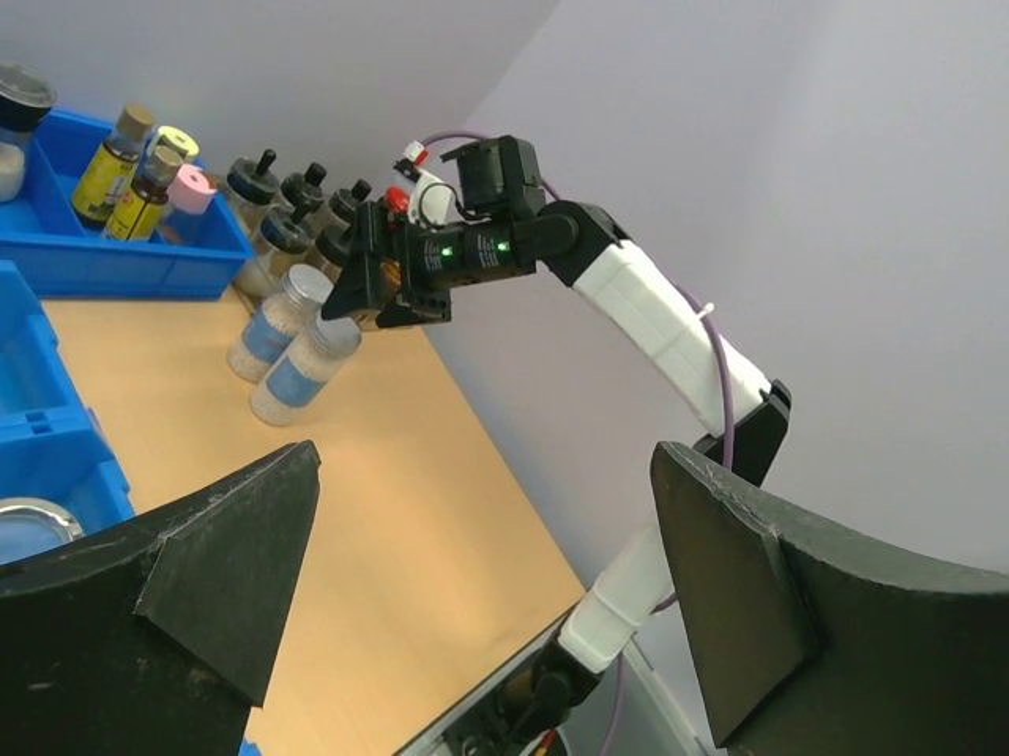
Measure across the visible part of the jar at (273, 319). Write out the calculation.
Physical span ≈ 5.0 cm
Endpoints: (258, 308), (293, 335)
Span in the image = √((293 - 258)² + (335 - 308)²) = 44 px
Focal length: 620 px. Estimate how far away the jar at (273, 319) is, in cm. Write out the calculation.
Distance from the camera = focal length · physical span / span in the image = 620 · 5.0 / 44 = 70.5 cm
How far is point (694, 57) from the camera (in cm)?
79.9
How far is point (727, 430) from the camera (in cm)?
47.5
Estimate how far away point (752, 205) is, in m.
0.78
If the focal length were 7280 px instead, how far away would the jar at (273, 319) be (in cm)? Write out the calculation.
Distance from the camera = focal length · physical span / span in the image = 7280 · 5.0 / 44 = 827.3 cm
